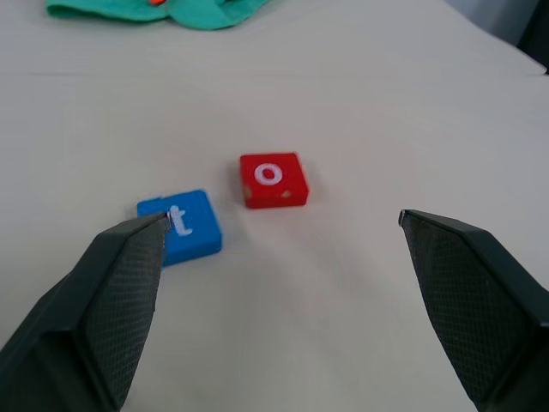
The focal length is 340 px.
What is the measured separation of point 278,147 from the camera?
0.22 m

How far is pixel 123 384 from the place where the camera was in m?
0.07

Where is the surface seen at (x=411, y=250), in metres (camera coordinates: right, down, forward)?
(0.042, 0.013, 0.099)

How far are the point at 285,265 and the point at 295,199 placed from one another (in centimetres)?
3.8

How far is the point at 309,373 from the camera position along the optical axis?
0.13 m

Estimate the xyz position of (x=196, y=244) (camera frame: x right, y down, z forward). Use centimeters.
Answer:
(-3.3, 1.7, 15.1)

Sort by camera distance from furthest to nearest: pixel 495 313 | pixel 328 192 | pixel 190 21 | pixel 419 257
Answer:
pixel 190 21, pixel 328 192, pixel 419 257, pixel 495 313

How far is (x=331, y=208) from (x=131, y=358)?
140 mm

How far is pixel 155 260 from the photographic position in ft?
0.30

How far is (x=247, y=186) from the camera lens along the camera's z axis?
180 mm

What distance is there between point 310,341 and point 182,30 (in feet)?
0.96

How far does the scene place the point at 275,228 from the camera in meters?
0.18

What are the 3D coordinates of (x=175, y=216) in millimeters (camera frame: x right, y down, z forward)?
(-44, 5, 159)

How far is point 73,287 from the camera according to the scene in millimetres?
61

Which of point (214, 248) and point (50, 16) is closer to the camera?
point (214, 248)

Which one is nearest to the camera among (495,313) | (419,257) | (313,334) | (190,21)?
(495,313)

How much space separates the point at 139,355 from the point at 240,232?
3.98 inches

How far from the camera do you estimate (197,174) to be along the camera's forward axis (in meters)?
0.20

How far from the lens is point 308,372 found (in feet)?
0.42

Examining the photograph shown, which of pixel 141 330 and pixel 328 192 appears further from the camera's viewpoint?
pixel 328 192

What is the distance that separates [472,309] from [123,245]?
74 millimetres

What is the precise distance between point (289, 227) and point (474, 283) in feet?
0.39
